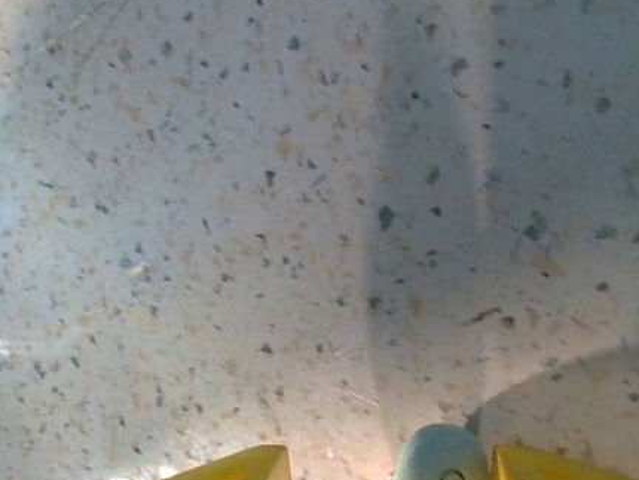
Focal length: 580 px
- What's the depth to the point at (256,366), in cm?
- 12.6 cm
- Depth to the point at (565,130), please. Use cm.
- 8.6 cm
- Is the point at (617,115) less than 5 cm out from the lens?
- no
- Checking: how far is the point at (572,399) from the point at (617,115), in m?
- 0.044 m
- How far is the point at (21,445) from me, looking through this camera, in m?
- 0.185 m
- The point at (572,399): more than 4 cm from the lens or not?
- yes
